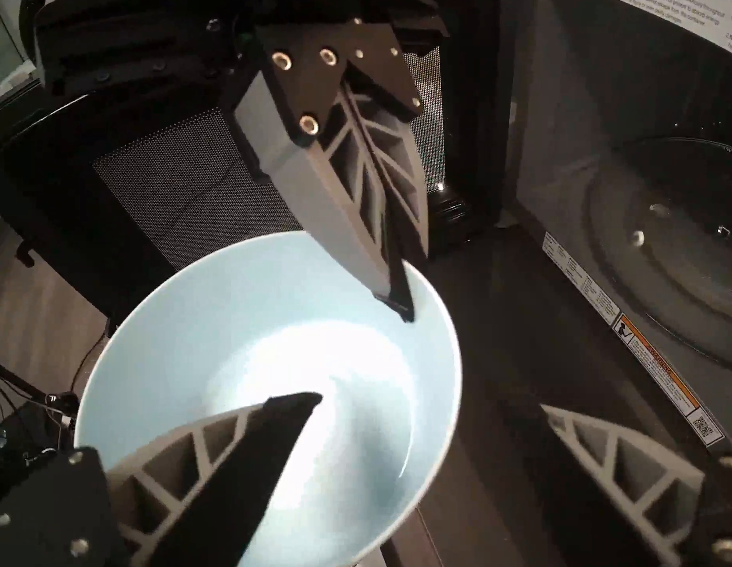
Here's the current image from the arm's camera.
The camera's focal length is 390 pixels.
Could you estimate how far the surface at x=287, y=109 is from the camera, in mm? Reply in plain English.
101 mm from the camera.

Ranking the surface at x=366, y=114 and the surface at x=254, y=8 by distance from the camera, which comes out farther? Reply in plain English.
The more distant is the surface at x=366, y=114.

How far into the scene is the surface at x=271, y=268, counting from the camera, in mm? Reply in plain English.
Approximately 153 mm.

